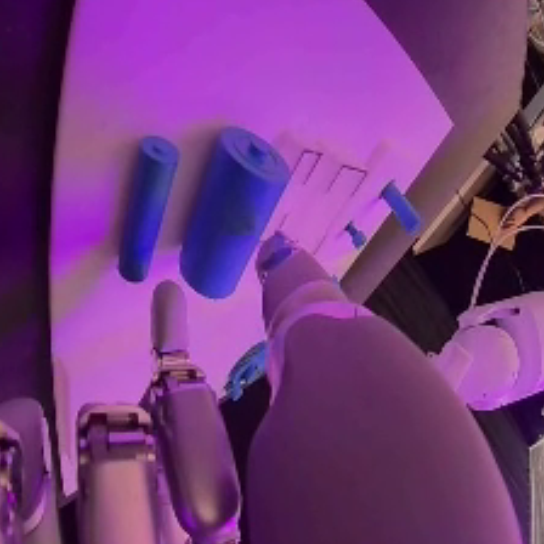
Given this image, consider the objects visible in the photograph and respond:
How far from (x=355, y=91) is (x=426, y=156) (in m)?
0.208

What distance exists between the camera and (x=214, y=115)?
126 mm

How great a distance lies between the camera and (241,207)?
128mm

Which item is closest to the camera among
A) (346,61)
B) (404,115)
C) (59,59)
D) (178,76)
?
(59,59)

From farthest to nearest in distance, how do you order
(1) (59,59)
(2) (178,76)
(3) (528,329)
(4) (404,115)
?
1. (3) (528,329)
2. (4) (404,115)
3. (2) (178,76)
4. (1) (59,59)

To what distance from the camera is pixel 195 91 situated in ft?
0.370

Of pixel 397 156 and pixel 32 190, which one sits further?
pixel 397 156

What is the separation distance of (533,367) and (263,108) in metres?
0.412

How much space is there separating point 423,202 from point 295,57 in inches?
16.80

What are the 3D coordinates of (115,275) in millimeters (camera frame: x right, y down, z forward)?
(-70, -1, 138)

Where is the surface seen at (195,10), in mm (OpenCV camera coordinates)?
(-22, -67, 93)

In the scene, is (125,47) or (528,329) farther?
(528,329)

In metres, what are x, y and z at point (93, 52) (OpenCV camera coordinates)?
(-0.047, -0.052, 0.078)

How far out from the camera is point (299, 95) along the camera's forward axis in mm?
154

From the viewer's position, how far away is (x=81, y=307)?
0.132 m

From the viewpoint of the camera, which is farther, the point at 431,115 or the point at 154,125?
the point at 431,115

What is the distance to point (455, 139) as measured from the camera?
39.6cm

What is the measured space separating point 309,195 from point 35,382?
0.175m

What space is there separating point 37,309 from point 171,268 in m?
0.068

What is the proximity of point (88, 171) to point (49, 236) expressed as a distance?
25mm

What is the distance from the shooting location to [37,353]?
13.1cm

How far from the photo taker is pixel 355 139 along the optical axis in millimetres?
216

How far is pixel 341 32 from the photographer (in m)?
0.143
